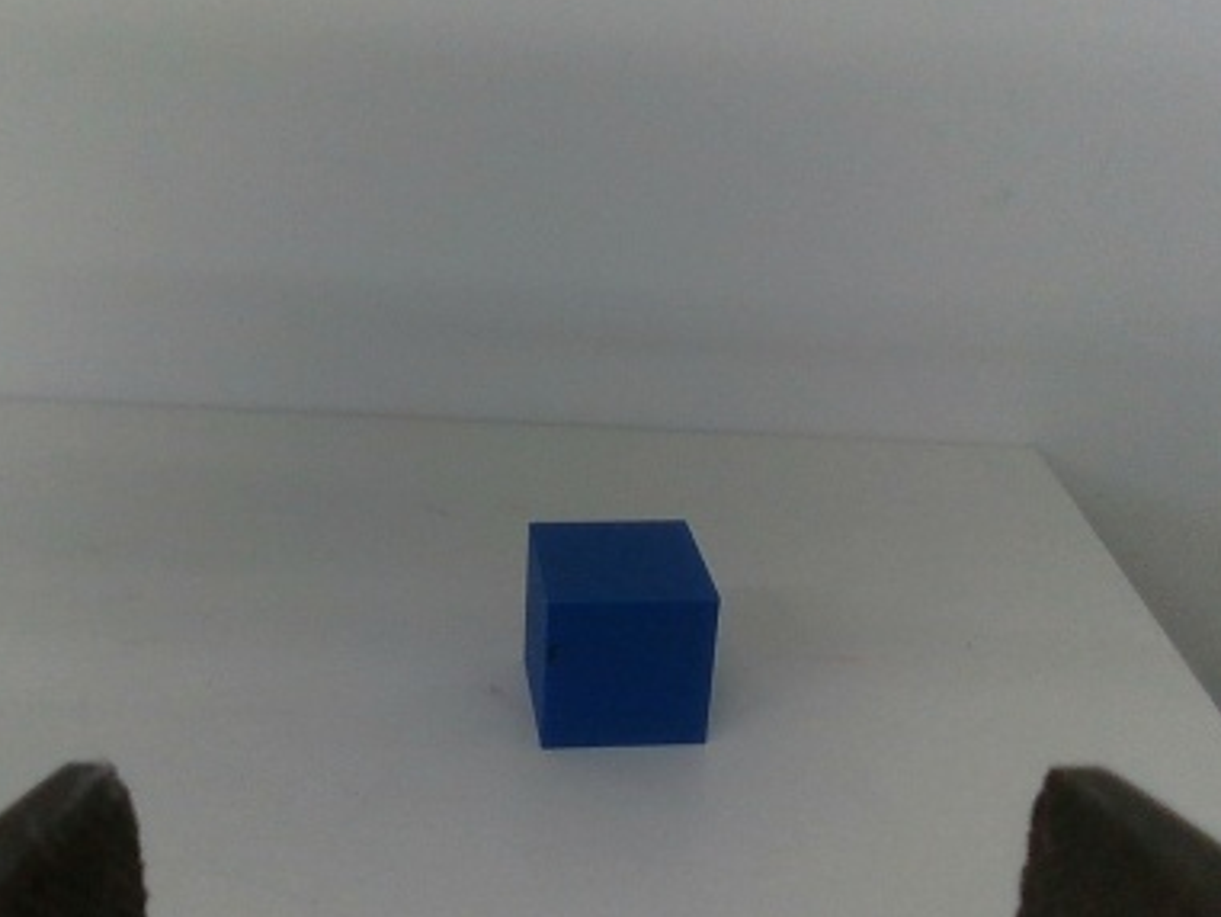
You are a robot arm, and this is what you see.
The blue cube has a width of 5.5 centimeters.
The depth of the blue cube is 41.0 centimeters.
